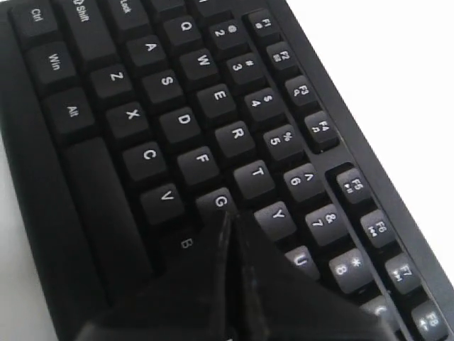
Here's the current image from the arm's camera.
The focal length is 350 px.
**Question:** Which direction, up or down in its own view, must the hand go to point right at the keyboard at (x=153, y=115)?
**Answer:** In the picture, up.

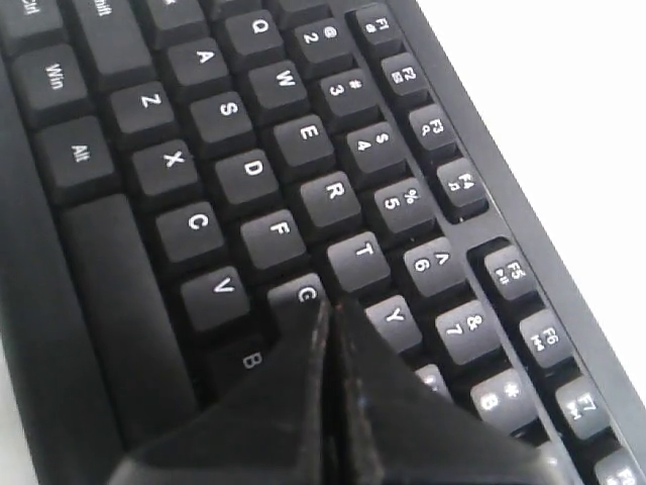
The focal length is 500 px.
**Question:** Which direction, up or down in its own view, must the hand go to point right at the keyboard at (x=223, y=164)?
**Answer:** In the picture, up.

